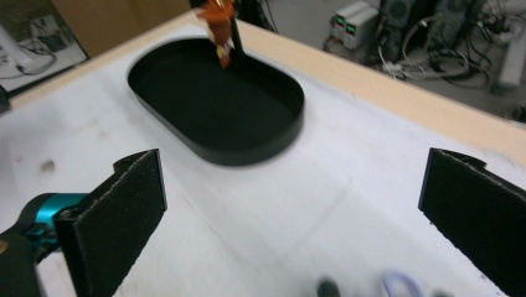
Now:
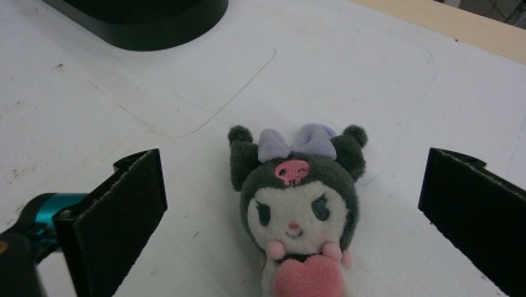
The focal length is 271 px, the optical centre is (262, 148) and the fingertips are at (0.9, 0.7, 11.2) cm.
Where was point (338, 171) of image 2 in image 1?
out of view
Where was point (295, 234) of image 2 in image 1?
out of view
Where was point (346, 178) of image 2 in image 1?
out of view
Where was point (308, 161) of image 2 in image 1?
out of view
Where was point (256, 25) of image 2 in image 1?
[331, 147]
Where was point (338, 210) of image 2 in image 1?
out of view
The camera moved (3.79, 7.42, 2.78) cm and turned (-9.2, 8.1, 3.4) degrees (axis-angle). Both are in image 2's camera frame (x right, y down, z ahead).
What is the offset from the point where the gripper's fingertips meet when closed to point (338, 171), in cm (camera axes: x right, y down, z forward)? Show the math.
In image 1: out of view, so can't triangulate
Estimated depth ≈ 14.0 cm
Right of the camera = (x - centre x) × depth / focal length = (338 - 262) × 14.0 / 271 = 3.9 cm
Down from the camera = (y - centre y) × depth / focal length = (171 - 148) × 14.0 / 271 = 1.2 cm
From the fingertips = (right, down, depth) - fingertips = (3.9, 1.2, 14.0) - (0.9, 0.7, 11.2) = (3.0, 0.5, 2.8) cm
Is that point where the fingertips would close? no
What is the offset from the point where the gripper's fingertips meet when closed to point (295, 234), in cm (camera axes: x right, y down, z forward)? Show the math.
In image 1: out of view, so can't triangulate
Estimated depth ≈ 12.5 cm
Right of the camera = (x - centre x) × depth / focal length = (295 - 262) × 12.5 / 271 = 1.5 cm
Down from the camera = (y - centre y) × depth / focal length = (234 - 148) × 12.5 / 271 = 4.0 cm
From the fingertips = (right, down, depth) - fingertips = (1.5, 4.0, 12.5) - (0.9, 0.7, 11.2) = (0.6, 3.3, 1.3) cm
Is that point where the fingertips would close? no
